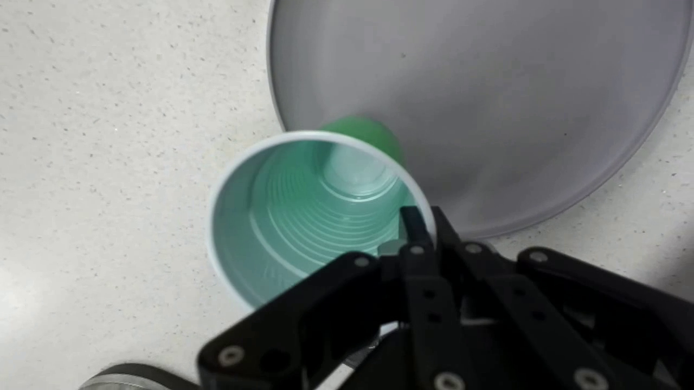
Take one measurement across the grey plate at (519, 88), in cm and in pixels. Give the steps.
True size ≈ 25.5 cm
Edge pixels: (280, 118), (659, 118)
Size in pixels = 659 − 280 = 379 px
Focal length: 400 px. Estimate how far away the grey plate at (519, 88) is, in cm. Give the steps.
Distance from the camera = focal length × true size / size in pixels = 400 × 25.5 / 379 = 26.9 cm
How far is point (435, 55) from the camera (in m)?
0.260
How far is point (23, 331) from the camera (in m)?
0.400
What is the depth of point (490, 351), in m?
0.088
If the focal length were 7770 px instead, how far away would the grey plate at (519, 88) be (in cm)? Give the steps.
Distance from the camera = focal length × true size / size in pixels = 7770 × 25.5 / 379 = 522.8 cm
